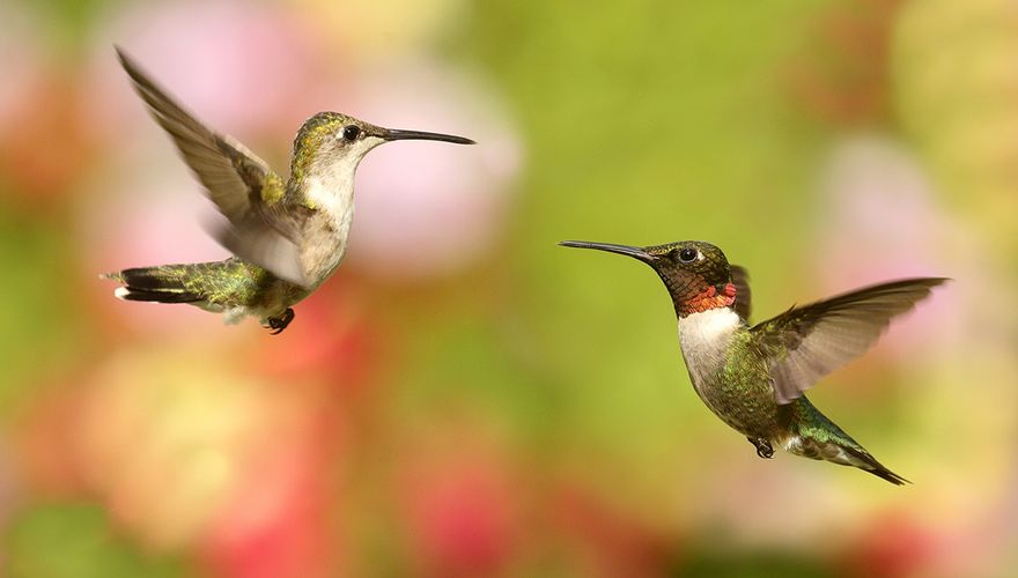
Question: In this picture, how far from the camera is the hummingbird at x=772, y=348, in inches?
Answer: 13.6

